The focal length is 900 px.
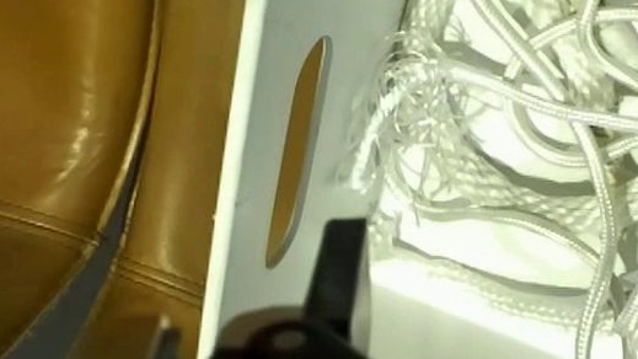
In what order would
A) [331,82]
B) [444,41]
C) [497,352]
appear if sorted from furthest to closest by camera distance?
[497,352] > [444,41] > [331,82]

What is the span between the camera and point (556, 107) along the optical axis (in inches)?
14.69

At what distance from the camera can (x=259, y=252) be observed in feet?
1.114

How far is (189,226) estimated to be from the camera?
0.481 m

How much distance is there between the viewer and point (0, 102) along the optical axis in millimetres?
484

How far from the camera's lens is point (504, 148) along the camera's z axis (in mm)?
401

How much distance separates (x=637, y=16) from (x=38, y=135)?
0.302m

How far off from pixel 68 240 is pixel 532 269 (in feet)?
0.766

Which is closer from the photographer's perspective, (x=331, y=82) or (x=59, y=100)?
(x=331, y=82)

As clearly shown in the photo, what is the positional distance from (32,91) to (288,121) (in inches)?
8.07

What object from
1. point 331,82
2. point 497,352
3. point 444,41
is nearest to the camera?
point 331,82

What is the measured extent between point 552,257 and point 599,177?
0.055 metres

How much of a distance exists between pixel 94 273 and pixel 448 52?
221 millimetres

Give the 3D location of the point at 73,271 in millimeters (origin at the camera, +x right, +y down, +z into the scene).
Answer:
(-121, 46, 475)

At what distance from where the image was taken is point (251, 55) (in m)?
0.269

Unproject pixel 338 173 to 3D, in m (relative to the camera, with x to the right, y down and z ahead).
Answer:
(0.009, -0.003, 0.407)

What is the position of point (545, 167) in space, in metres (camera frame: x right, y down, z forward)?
(0.102, -0.005, 0.399)

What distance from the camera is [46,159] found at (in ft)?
1.581

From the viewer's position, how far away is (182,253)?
485mm

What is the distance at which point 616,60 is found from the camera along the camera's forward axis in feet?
1.191

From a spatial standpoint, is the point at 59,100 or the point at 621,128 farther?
the point at 59,100

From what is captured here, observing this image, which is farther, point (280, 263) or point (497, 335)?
point (497, 335)

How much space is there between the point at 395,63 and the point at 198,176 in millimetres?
126
